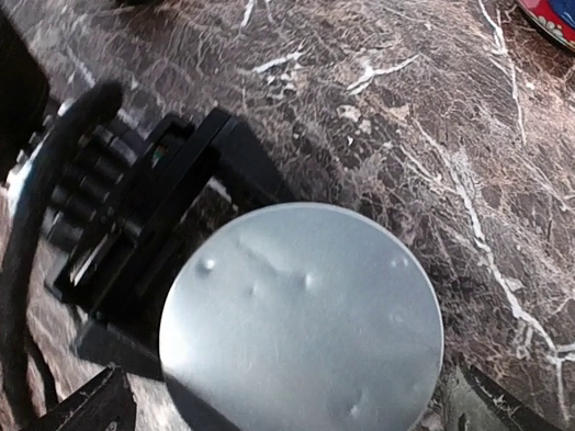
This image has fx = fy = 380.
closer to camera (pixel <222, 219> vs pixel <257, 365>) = Pixel <257, 365>
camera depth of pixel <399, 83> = 25.5 cm
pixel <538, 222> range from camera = 21.4 cm
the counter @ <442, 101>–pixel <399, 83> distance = 3.4 cm
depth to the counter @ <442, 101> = 24.9 cm
